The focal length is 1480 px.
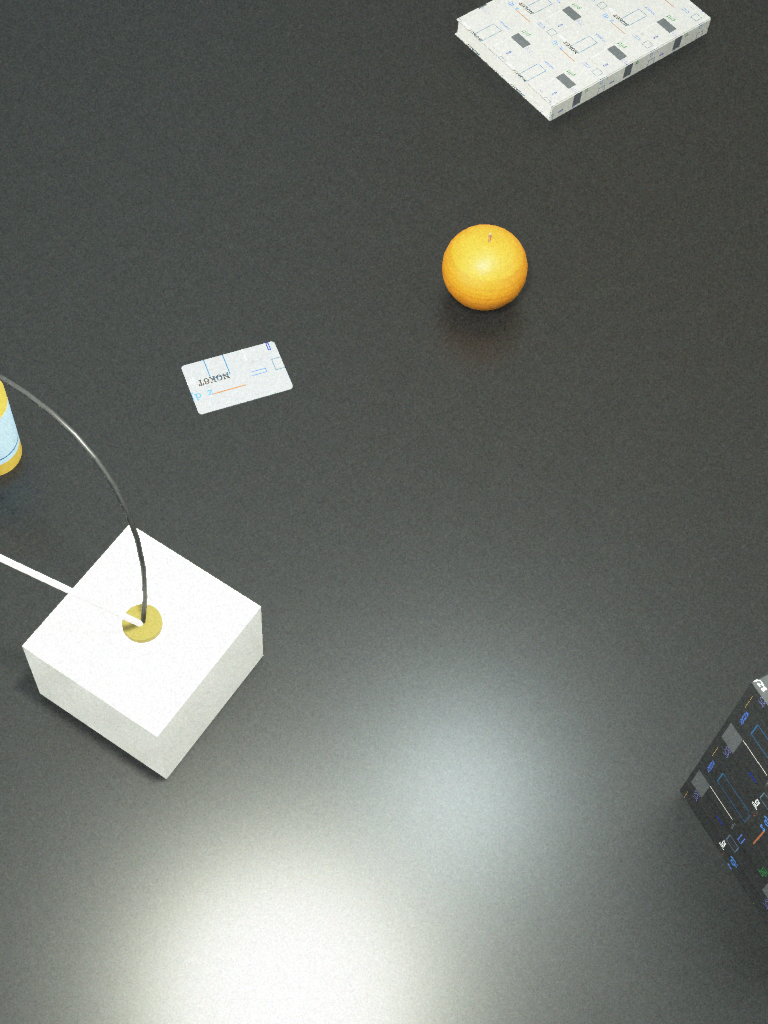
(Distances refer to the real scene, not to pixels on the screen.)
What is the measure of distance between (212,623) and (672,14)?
85.9cm

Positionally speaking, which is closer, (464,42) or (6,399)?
(6,399)

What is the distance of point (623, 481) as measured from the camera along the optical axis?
1.258 m

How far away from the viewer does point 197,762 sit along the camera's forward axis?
1.113m

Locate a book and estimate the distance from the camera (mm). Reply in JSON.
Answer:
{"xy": [576, 43], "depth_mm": 1496}

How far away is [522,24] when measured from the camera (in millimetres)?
1505

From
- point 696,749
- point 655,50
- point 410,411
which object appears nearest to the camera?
point 696,749

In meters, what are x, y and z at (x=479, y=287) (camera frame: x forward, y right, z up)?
(1.293, 0.084, 0.197)

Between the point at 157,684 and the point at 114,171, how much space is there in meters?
0.580

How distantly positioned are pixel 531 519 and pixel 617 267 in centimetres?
29.0

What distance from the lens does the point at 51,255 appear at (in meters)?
1.349

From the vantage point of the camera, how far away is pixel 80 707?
3.584 ft

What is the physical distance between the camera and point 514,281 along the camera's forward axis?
129.8 centimetres

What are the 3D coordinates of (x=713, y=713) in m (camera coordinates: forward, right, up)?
(1.155, 0.258, -0.158)

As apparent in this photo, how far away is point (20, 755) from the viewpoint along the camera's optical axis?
110.9 centimetres

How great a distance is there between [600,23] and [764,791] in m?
0.865

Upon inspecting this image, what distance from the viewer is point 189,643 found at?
106.4 centimetres

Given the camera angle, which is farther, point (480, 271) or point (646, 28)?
point (646, 28)
